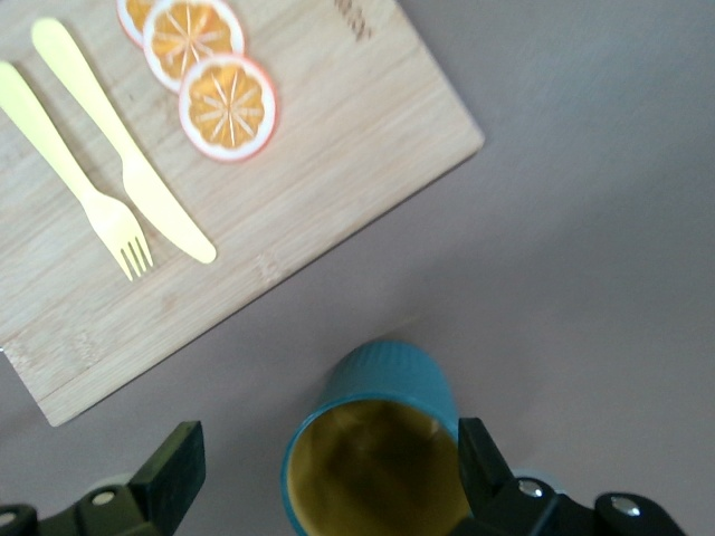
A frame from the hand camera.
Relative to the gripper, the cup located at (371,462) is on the right.
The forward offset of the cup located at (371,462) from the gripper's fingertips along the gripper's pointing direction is 8.2 centimeters.
